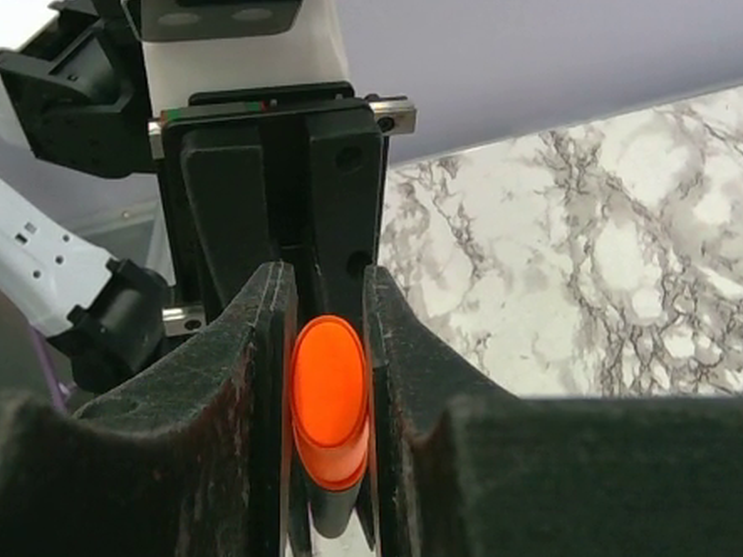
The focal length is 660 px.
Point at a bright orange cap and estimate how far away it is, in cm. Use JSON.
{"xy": [327, 371], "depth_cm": 12.5}
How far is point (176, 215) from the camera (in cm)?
20.2
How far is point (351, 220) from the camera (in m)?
0.19
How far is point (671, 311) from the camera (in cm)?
52.6
